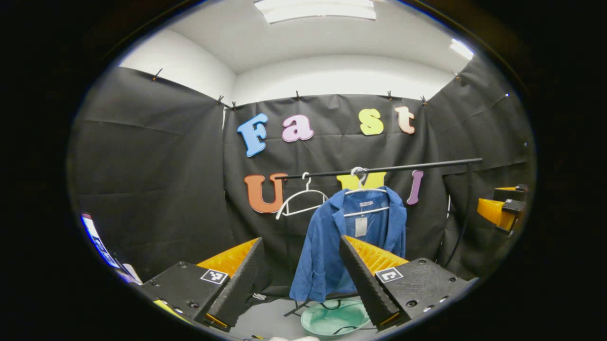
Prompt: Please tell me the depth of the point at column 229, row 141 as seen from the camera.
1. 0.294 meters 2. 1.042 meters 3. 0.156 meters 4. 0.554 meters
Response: 2.

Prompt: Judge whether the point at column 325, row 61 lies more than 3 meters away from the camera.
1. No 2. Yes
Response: 1.

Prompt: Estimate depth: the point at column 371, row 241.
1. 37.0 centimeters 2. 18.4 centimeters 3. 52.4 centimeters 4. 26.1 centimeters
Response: 3.

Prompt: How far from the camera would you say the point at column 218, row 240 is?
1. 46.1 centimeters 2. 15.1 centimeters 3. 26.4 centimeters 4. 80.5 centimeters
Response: 4.

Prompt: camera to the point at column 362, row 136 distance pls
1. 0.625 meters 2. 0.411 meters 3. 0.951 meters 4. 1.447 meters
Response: 3.

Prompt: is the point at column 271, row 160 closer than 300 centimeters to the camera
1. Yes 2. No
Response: 1.

